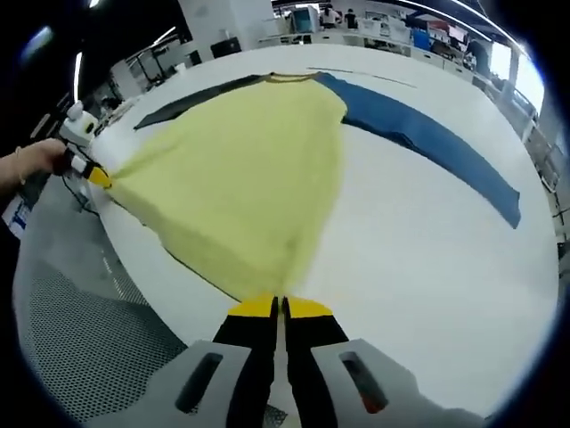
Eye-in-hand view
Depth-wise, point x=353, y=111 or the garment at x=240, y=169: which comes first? The garment at x=240, y=169.
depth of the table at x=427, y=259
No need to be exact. Approx. 109 mm.
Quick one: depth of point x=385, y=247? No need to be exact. Approx. 123 mm.
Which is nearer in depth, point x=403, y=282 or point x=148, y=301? Point x=403, y=282.
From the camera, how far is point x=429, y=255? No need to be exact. Approx. 110 mm.
